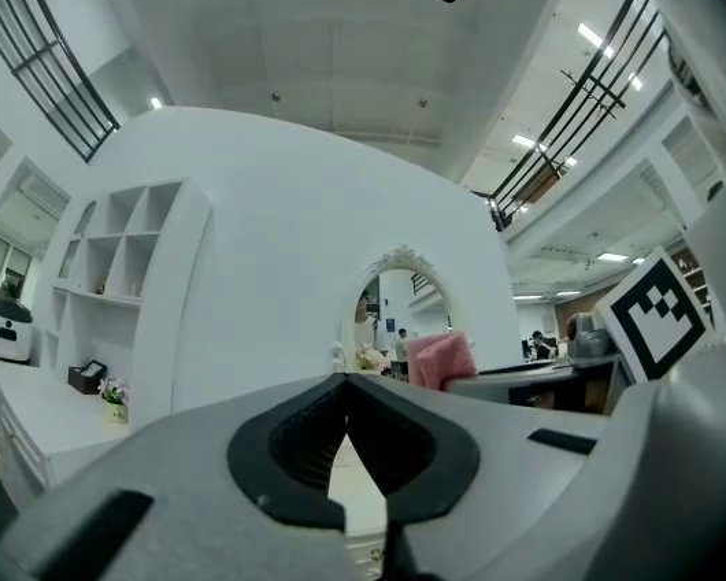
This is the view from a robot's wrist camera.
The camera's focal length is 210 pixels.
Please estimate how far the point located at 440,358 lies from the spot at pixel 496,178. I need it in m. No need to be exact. 5.9
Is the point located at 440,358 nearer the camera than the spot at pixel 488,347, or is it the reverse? point located at 440,358
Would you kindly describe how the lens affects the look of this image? The wide-angle lens strongly distorts the view, making straight walls and edges appear curved.
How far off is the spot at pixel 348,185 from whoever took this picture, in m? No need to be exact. 1.0
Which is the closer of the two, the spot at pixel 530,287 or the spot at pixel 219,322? spot at pixel 219,322
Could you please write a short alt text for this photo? A wide-angle view past a gripper's black fingers shows a bright white room with shelves, an ornate mirror and upper-level railings.
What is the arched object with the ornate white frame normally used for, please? Looking at one's reflection
